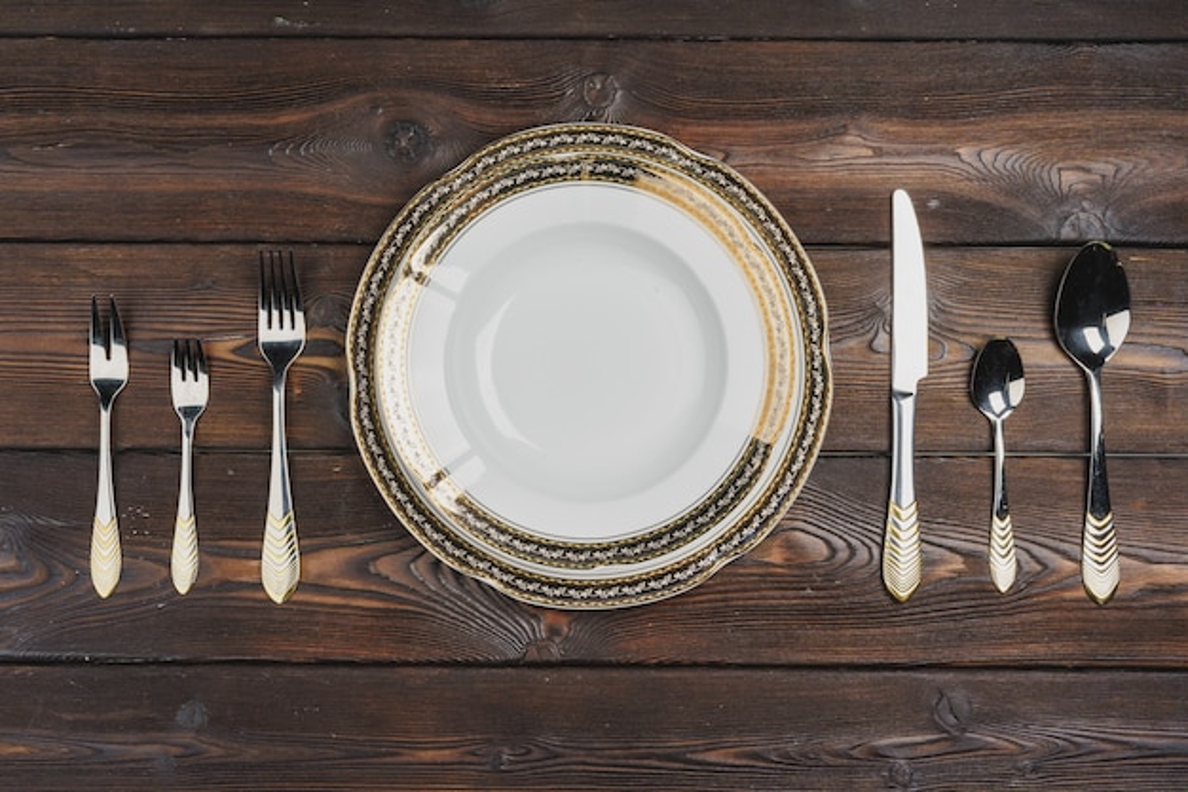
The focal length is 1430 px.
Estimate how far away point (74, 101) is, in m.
0.820
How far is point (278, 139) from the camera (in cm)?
81.8
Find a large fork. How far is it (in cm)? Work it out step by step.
Pixel: (281, 358)
Endpoints: (281, 255), (281, 601)
Span in the image = 601 - 255 = 346 px
Physical span ≈ 19.5 cm
Distance from the camera = focal length × physical span / span in the image = 1430 × 19.5 / 346 = 80.6 cm
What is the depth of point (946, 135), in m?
0.817
